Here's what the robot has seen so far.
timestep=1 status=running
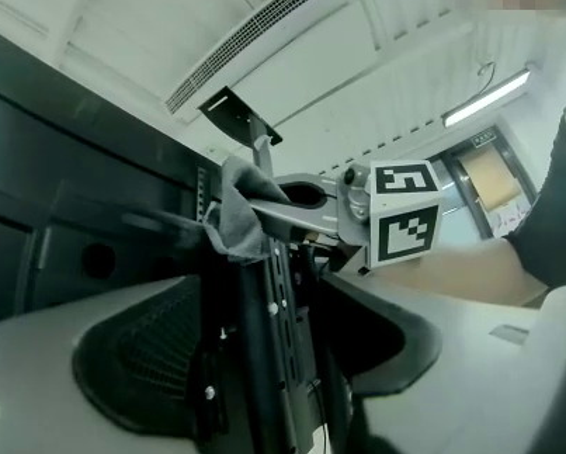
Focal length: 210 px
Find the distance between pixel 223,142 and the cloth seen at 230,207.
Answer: about 173.1 cm
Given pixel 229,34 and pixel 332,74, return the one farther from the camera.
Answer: pixel 332,74
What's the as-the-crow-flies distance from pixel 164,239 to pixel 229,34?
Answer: about 129.4 cm
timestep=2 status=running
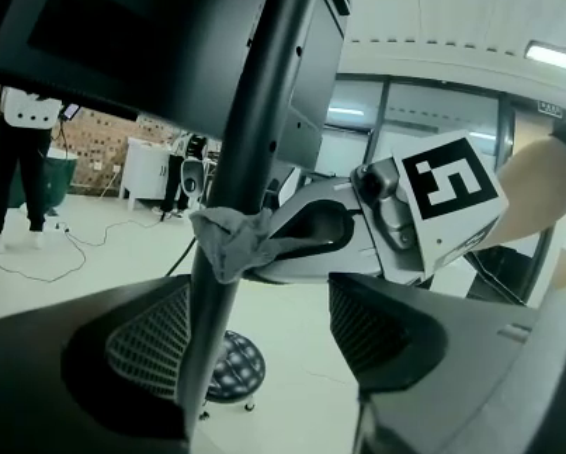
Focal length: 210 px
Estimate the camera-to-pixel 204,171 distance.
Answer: about 257.4 cm
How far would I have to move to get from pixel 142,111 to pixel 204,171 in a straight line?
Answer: about 265.5 cm
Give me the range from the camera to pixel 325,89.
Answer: about 48.6 cm
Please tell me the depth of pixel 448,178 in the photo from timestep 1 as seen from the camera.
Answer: about 275.6 cm
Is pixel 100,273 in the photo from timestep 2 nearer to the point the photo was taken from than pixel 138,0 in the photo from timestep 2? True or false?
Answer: false
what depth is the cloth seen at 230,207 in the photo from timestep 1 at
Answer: about 18.2 cm
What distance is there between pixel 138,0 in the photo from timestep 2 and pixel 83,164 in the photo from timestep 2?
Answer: about 290.5 cm
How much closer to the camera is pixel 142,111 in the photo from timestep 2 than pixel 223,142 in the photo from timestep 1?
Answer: 154.1 cm
